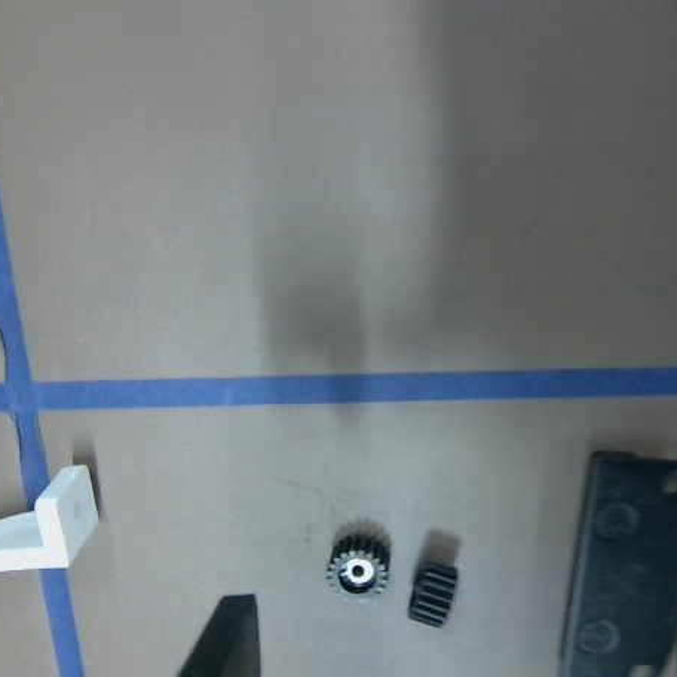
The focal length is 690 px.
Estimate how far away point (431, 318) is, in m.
0.223
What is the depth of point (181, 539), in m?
0.245
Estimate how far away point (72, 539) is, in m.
0.224
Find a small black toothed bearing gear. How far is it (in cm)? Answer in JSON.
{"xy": [434, 585], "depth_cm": 24.0}
